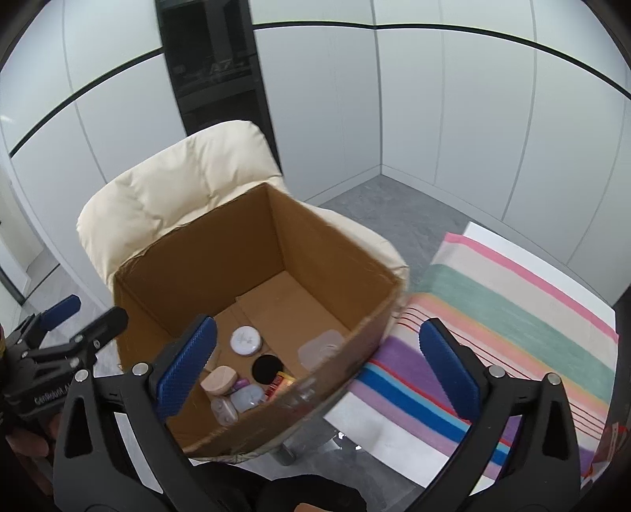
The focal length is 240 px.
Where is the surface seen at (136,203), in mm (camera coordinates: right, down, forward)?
(-399, -99, 425)

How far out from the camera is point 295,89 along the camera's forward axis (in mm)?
936

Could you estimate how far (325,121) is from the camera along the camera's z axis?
1133mm

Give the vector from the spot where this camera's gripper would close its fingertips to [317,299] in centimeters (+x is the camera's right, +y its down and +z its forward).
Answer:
(0.1, 6.4, 33.9)

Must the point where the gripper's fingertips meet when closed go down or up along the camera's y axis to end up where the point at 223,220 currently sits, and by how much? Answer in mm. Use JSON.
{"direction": "up", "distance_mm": 80}

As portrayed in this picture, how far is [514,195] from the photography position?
89.1 centimetres

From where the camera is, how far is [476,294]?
0.376m

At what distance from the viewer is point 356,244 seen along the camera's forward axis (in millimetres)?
269

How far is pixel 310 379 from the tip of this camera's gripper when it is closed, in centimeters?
9.4

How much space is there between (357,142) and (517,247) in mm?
1135

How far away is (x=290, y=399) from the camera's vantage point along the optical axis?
184 mm

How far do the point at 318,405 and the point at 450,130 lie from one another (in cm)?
131.1

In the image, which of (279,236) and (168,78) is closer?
(279,236)

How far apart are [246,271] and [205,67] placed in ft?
2.679

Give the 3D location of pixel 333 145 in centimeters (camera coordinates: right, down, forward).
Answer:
(9.4, -56.2, 125.4)

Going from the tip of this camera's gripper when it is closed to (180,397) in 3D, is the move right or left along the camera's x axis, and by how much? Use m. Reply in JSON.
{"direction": "left", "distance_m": 0.051}

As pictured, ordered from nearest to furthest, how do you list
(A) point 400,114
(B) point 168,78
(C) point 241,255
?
(C) point 241,255, (B) point 168,78, (A) point 400,114

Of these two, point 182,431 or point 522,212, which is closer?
point 182,431

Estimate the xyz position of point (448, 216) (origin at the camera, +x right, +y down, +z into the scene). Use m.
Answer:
(0.752, -0.177, 1.224)

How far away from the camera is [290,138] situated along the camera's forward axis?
1.075 meters

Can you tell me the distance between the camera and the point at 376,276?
265 millimetres

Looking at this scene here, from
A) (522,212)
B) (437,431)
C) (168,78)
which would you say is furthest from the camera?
(522,212)

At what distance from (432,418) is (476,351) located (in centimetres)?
13.1

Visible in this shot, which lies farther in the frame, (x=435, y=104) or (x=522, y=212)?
(x=435, y=104)

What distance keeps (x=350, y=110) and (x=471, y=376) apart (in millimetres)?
1391

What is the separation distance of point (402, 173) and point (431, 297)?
4.196ft

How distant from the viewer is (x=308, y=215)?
325mm
